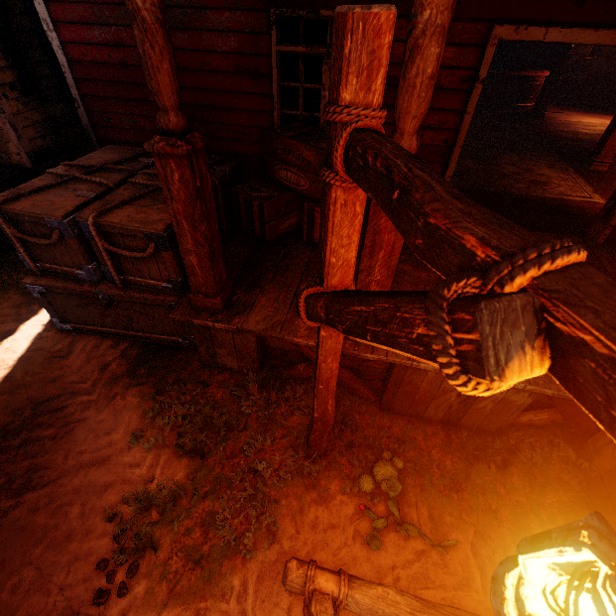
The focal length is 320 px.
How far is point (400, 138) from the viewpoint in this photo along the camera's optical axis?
77.4 inches

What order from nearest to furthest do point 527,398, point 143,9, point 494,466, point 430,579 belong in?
point 143,9 → point 430,579 → point 527,398 → point 494,466

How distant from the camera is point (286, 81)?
14.3ft

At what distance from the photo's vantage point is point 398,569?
2669 millimetres

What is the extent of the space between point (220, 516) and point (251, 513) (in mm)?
273

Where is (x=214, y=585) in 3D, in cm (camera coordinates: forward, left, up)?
(255, 74, -222)

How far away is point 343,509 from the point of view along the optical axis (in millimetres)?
2968

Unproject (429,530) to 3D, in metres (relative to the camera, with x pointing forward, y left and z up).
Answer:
(2.88, -1.09, -2.00)

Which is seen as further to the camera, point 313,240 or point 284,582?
point 313,240

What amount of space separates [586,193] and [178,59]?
286 inches

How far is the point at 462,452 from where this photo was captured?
3379 millimetres

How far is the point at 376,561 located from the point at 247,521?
1.16 metres

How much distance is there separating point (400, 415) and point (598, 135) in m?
10.7

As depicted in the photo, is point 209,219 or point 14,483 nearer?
point 209,219

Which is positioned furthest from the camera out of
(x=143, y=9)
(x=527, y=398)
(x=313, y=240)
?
(x=313, y=240)

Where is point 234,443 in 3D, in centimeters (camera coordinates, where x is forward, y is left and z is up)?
(337, 78, -143)

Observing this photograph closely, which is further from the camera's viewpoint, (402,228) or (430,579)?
(430,579)

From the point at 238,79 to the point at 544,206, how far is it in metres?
5.35

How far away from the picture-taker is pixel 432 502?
9.97ft

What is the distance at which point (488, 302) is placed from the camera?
0.53m

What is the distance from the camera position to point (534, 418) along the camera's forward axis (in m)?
3.38

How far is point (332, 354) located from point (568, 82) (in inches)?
611

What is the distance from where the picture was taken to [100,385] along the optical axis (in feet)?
12.5
